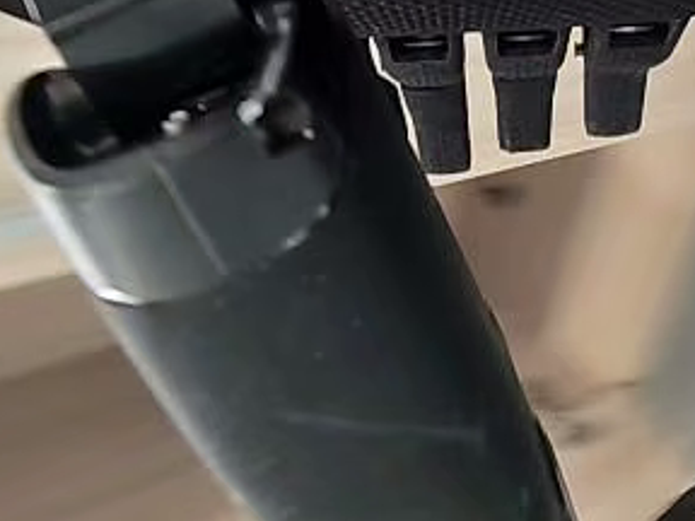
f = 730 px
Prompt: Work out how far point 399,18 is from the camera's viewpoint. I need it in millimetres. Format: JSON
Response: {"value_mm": 72}

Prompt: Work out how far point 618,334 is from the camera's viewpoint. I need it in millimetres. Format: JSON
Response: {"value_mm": 723}

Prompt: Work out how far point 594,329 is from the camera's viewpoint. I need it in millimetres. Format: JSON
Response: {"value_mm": 749}

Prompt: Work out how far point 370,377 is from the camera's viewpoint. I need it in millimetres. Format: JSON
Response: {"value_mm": 61}

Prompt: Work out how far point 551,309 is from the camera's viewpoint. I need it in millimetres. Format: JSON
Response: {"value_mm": 806}

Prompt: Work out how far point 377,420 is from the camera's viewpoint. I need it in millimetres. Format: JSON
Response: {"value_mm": 63}

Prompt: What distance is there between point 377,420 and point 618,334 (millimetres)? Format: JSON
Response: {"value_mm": 719}

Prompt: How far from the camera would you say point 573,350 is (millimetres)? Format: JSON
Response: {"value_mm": 749}

